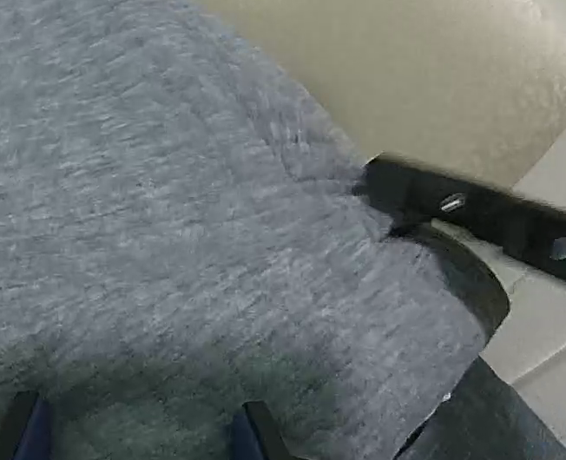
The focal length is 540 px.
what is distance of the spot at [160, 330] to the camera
5.2 inches.

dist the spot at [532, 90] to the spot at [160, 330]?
12.2 inches.

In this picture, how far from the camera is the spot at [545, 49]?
12.4 inches.

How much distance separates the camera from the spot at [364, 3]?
13.8 inches.

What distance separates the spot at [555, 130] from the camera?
13.5 inches.

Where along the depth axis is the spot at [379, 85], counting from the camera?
14.8 inches.

